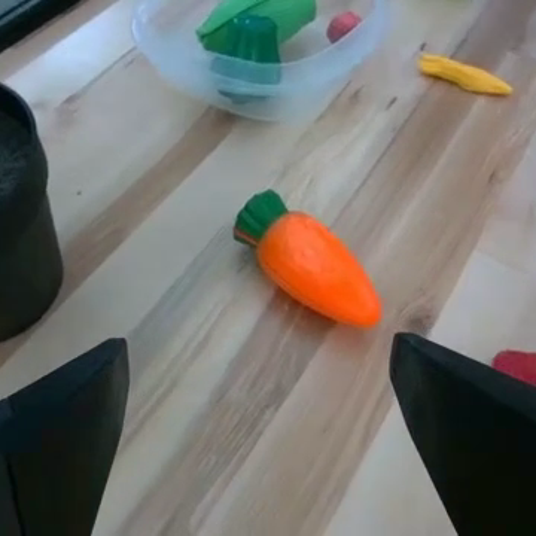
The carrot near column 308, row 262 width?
I'd put it at 3.9 centimeters.
